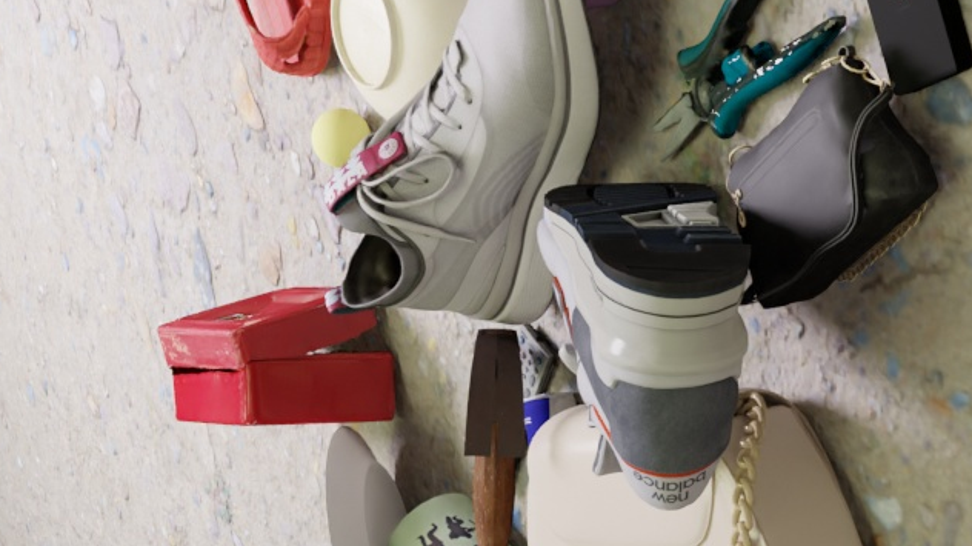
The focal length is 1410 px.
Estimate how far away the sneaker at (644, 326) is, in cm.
64.8
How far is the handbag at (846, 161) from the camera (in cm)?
61.6
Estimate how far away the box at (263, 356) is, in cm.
105.9
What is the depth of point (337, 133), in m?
0.939
